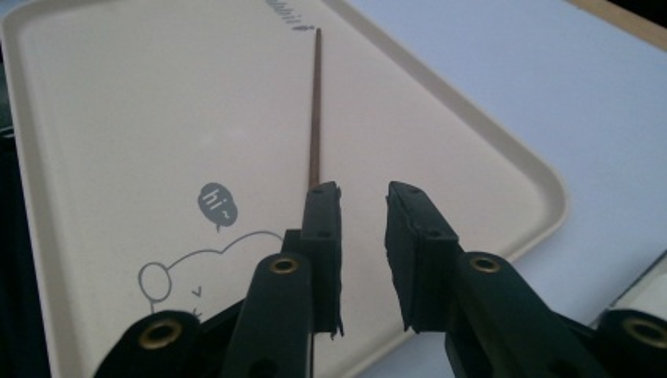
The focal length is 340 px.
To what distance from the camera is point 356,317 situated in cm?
16.1

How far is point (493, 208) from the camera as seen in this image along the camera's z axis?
0.201 meters

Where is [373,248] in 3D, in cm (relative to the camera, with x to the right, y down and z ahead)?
(2.2, 3.1, 18.2)

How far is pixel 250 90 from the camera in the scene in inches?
9.88

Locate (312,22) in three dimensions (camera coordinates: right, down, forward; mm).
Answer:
(-18, -151, 308)

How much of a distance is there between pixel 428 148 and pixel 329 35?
0.478ft

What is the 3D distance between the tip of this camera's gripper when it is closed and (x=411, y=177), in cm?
10.8

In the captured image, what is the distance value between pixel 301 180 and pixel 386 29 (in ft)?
0.619

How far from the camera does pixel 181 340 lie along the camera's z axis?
55 millimetres

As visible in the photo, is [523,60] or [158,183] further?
[523,60]

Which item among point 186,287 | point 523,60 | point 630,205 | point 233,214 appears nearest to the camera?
point 186,287

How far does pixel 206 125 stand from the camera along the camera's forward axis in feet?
0.749

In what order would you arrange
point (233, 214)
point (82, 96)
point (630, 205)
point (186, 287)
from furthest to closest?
point (82, 96) > point (630, 205) > point (233, 214) > point (186, 287)

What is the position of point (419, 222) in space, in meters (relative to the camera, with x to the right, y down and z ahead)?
(0.020, 0.008, 0.080)

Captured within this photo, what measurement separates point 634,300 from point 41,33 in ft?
1.465

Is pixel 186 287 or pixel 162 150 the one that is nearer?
pixel 186 287

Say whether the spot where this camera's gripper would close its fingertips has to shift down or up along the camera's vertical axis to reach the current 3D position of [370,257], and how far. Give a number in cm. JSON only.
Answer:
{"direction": "down", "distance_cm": 2.7}

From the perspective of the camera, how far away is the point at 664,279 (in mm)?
182

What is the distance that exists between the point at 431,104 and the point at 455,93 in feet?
0.058

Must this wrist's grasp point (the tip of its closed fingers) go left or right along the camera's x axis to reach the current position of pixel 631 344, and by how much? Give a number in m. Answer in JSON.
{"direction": "right", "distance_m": 0.037}

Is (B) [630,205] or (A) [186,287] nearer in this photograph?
(A) [186,287]

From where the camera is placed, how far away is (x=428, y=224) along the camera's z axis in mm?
79

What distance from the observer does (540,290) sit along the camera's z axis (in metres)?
0.175

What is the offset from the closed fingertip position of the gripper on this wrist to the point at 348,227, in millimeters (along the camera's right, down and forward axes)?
(0, 12, 76)

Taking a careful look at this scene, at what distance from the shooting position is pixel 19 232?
7.00 inches

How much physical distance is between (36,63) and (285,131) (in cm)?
20.2

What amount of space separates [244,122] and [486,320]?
0.675 ft
